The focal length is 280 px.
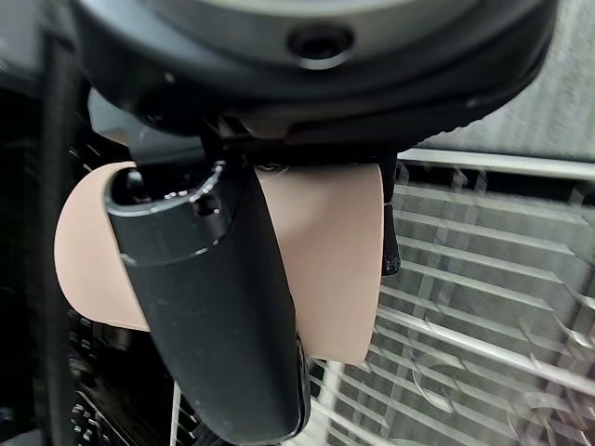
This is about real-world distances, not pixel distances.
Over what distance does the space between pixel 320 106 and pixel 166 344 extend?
0.199 ft

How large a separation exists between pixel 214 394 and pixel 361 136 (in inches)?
2.89

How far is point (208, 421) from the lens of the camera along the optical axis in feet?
0.251

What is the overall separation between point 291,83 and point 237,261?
0.035 metres

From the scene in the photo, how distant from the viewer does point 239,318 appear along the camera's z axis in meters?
0.064

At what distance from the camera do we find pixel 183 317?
0.203 feet

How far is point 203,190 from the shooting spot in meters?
0.054

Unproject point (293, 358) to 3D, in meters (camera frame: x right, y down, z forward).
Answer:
(-0.001, 0.035, 0.077)

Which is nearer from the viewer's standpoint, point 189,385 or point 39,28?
point 189,385

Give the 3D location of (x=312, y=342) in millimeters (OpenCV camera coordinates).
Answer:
(5, 34, 86)

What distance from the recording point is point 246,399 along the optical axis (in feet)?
0.244

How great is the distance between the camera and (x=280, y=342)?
7.1cm

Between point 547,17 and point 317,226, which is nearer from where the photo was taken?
point 547,17

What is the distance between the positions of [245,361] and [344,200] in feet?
0.181

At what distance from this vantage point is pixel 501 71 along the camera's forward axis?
5.0 cm

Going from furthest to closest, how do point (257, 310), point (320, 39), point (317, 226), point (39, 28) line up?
point (39, 28) > point (317, 226) > point (257, 310) > point (320, 39)

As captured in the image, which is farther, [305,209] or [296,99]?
[305,209]

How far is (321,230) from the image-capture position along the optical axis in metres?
0.089

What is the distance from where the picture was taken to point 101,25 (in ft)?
0.130

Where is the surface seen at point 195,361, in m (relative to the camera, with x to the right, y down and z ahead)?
(-0.024, 0.031, 0.067)

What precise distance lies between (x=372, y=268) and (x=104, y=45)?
0.079 meters

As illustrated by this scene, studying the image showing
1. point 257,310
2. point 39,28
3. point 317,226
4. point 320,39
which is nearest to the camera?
point 320,39

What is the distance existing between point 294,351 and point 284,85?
0.213ft
